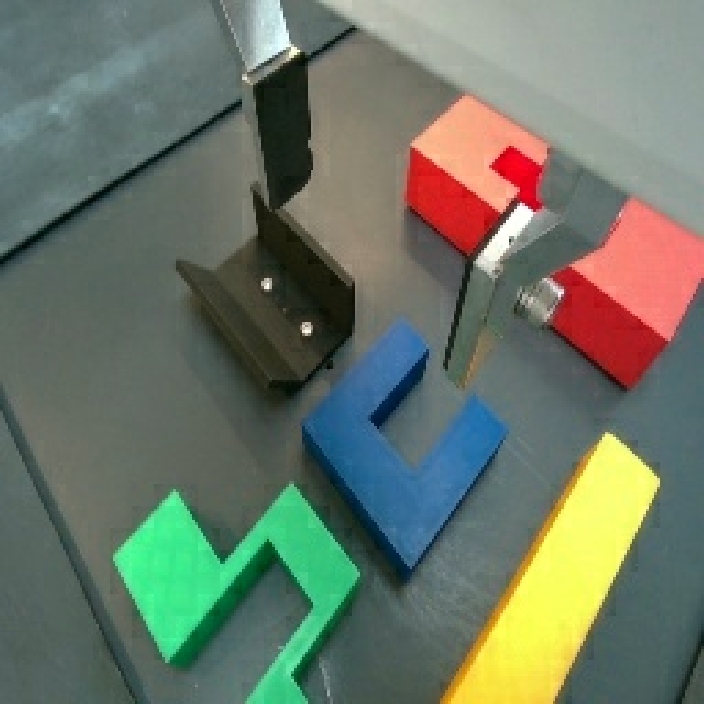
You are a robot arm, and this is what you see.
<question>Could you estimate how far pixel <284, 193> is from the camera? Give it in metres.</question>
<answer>About 0.182 metres</answer>
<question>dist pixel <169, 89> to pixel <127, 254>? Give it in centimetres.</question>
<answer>About 15.3 centimetres</answer>
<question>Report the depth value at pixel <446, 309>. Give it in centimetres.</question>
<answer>About 36.9 centimetres</answer>
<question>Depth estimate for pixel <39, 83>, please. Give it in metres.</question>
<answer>About 0.398 metres</answer>
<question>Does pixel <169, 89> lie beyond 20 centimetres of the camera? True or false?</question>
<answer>True</answer>
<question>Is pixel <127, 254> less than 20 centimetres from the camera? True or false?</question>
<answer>False</answer>
